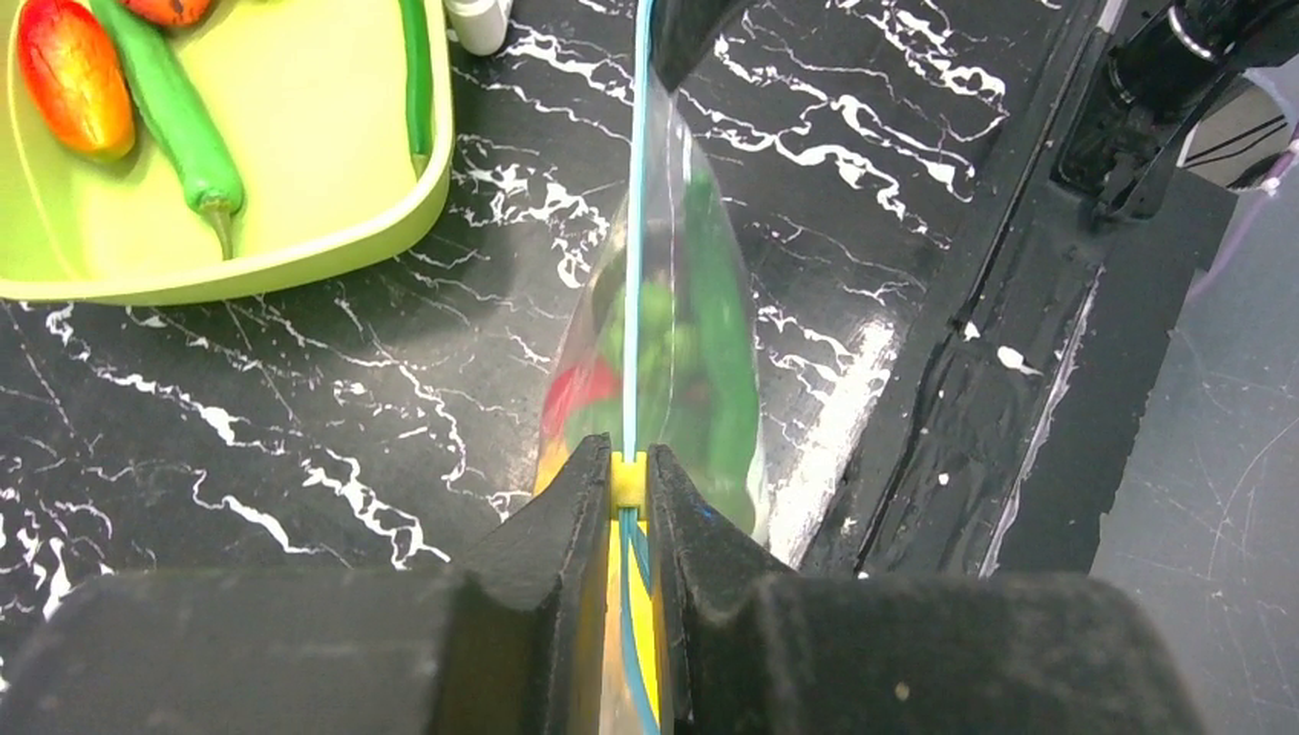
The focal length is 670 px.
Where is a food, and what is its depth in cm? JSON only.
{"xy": [178, 121], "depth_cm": 41.0}
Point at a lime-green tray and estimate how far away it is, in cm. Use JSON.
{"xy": [294, 65], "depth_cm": 45.1}
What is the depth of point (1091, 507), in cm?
39.0
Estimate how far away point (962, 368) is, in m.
0.414
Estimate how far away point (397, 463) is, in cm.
39.2
